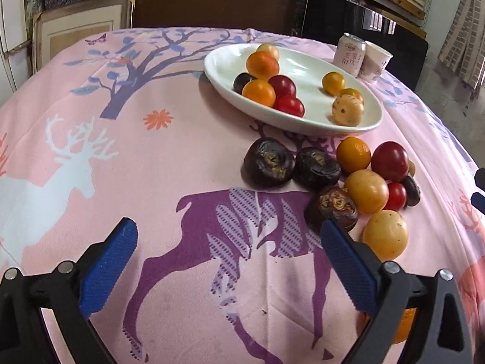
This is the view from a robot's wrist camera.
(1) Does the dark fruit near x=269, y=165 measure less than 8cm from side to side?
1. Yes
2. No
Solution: 1
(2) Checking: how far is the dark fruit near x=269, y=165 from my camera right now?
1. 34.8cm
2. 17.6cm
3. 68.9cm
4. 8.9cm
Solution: 2
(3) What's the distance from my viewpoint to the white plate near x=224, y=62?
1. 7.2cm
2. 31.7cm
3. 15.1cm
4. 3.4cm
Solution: 2
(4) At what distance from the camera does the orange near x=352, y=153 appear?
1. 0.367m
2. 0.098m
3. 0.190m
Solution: 3
